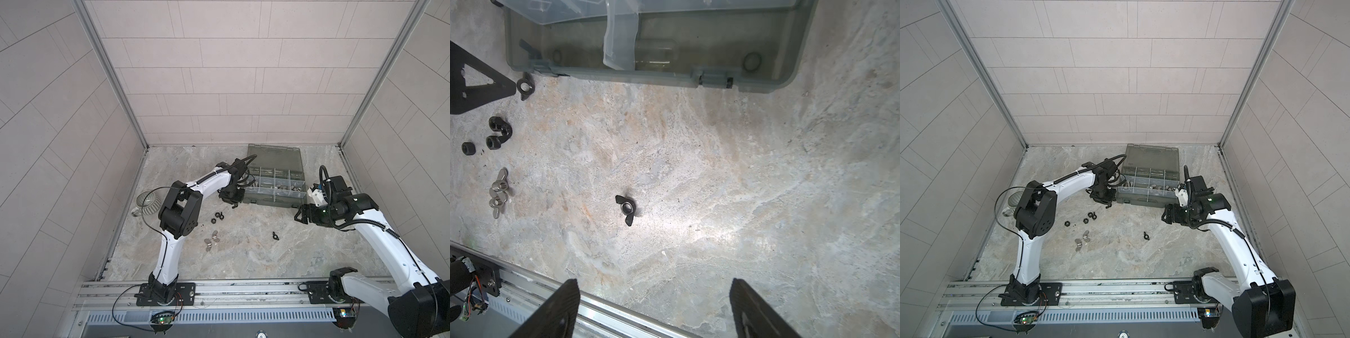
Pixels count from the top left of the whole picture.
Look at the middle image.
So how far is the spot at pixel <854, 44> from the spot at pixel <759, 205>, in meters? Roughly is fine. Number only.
0.14
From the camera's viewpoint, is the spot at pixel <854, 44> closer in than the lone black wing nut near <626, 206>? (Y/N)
Y
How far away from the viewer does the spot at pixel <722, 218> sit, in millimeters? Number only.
216
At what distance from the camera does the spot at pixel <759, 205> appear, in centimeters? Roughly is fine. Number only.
20
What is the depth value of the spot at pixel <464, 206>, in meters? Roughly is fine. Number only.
0.36
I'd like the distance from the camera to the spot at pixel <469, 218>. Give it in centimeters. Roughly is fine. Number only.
37
